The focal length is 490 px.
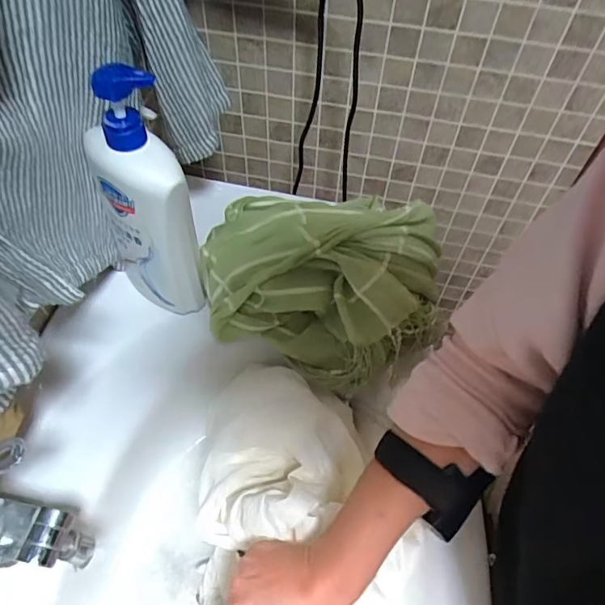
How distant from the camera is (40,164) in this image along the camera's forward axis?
16.55 inches

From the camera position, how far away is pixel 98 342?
0.567m

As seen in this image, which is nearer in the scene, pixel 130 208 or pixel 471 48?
pixel 130 208

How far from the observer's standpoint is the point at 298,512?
0.426 m

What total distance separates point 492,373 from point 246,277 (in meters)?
0.274

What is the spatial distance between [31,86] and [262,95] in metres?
0.393

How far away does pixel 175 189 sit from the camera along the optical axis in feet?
1.412

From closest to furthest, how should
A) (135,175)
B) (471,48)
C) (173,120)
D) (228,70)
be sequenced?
(135,175)
(173,120)
(471,48)
(228,70)

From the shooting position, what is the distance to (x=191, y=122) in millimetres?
543

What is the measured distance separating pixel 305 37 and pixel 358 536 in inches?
23.57

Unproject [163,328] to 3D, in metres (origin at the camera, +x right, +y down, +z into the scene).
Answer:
(-0.168, 0.032, 0.588)

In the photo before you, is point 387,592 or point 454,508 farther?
point 387,592

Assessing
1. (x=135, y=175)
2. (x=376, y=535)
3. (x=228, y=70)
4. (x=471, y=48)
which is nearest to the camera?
(x=376, y=535)

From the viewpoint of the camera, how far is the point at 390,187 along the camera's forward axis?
2.690 feet

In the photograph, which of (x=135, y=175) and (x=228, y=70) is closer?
(x=135, y=175)

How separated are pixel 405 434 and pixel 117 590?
402 millimetres

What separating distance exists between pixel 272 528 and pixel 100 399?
0.791ft

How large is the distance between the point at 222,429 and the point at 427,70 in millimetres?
528

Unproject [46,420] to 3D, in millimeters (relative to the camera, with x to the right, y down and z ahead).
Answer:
(-272, 126, 516)

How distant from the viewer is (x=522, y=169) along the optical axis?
733mm

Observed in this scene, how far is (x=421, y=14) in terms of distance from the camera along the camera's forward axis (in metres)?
0.597

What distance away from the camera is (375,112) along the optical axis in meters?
0.716

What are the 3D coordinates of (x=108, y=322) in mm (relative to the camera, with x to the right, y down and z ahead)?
(-231, 24, 580)
